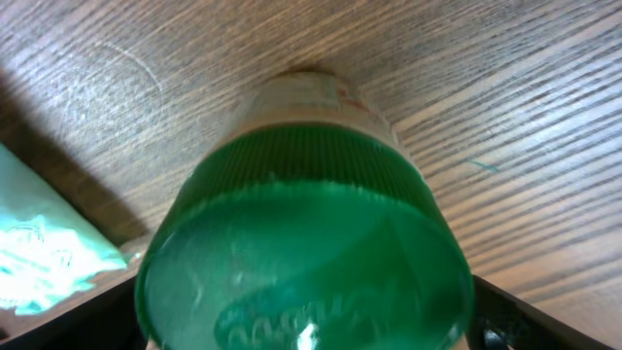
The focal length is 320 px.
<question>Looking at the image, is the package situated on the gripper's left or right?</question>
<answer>Left.</answer>
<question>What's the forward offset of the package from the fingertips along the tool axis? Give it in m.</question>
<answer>The package is 0.035 metres ahead.</answer>
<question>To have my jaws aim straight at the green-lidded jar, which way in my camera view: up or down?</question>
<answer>Shift up.</answer>
